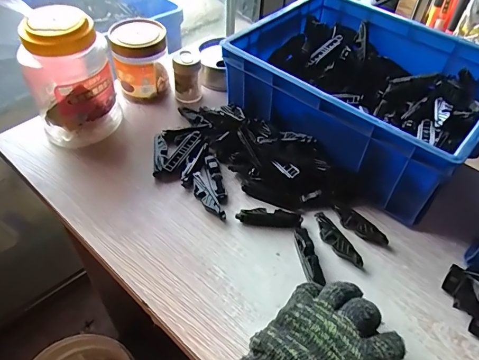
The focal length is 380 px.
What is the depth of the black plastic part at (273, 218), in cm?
48.1
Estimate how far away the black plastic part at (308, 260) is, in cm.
44.7
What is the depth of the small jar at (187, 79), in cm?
63.5
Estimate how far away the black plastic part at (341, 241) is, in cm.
45.9
